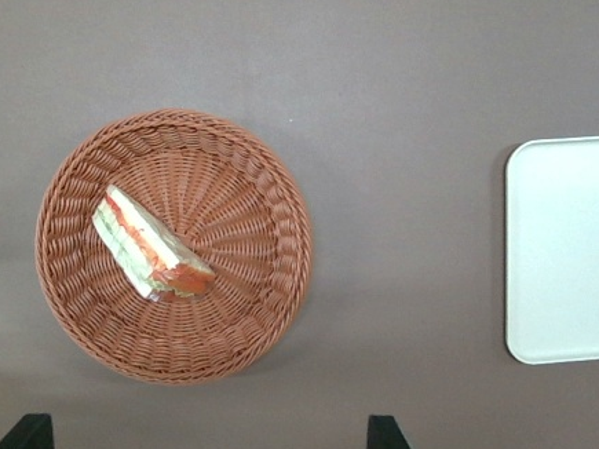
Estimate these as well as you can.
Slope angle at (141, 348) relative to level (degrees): 51 deg
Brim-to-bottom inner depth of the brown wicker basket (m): 0.044 metres
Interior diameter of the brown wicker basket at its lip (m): 0.275 metres
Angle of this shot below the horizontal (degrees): 83 deg
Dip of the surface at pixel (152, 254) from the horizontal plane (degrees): 43 deg
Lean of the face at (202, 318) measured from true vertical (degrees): 83 deg
